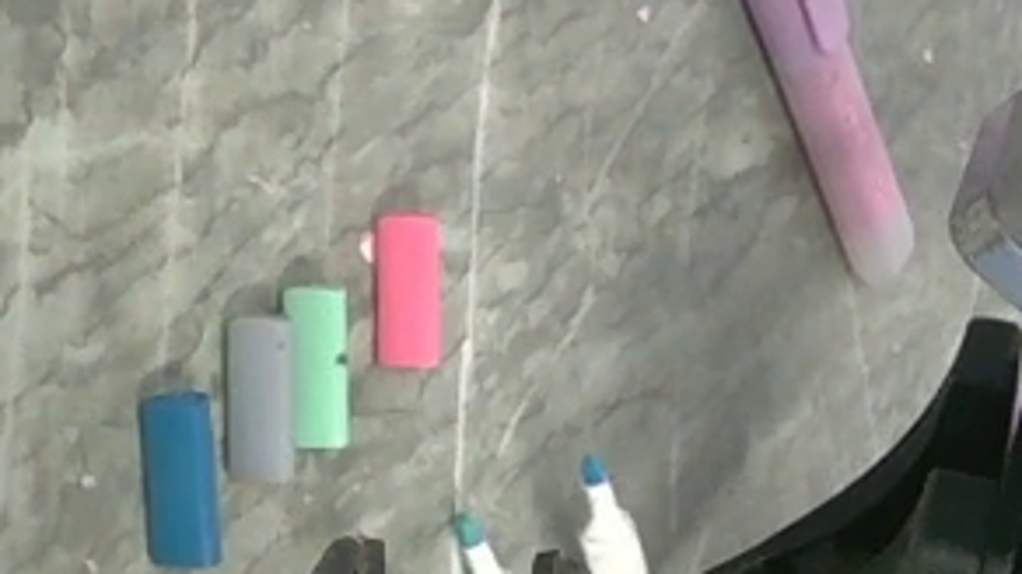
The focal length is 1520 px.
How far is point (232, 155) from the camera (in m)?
0.276
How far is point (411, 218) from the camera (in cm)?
29.8
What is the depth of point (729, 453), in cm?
40.0
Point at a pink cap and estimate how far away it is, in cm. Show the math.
Location: (407, 246)
Edges: (409, 215), (409, 369)
Size in the image = 369 - 215 = 154 px
True size ≈ 3.0 cm
Distance = focal length · true size / size in the image = 1520 · 3.0 / 154 = 29.6 cm
